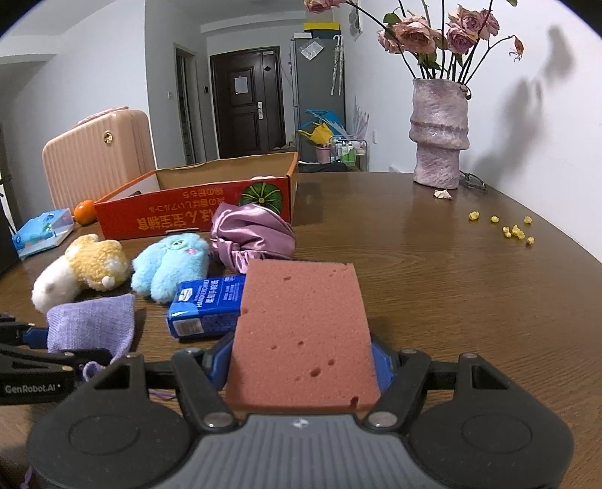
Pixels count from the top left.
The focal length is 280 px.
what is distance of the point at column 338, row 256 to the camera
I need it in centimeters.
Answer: 30.7
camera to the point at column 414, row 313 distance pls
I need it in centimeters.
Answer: 22.2
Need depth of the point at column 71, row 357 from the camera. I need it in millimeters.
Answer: 132
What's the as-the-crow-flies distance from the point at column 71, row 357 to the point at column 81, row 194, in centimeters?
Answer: 61.9
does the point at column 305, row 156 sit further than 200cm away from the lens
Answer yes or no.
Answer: yes
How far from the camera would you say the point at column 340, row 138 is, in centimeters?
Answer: 220.2
